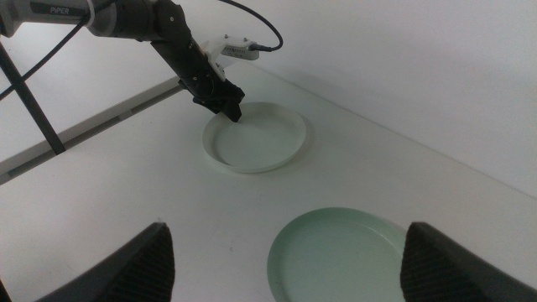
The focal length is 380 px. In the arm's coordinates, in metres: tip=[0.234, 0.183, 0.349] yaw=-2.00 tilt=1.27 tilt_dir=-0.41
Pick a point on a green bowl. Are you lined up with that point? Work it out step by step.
Green bowl: at (341, 251)
Spot straight below the gripper: below the picture
Error right in the picture ≈ 0.070 m
Error up in the picture ≈ 0.249 m
Picture right, in the arm's axes = (cos(yaw), sin(yaw)) = (cos(-2.00), sin(-2.00)) = (-0.416, -0.909)
Picture up, in the arm's axes = (-sin(yaw), cos(yaw)) = (0.909, -0.416)
Move = error right × picture right + error up × picture up = 0.070 × (-0.416, -0.909) + 0.249 × (0.909, -0.416) = (0.197, -0.167) m
Goal = tip + move = (0.234, 0.183) + (0.197, -0.167) = (0.431, 0.016) m
Distance to move = √(0.197² + (-0.167)²) = 0.258 m
Lined up (within 0.02 m)? 0.258 ≥ 0.02, so no
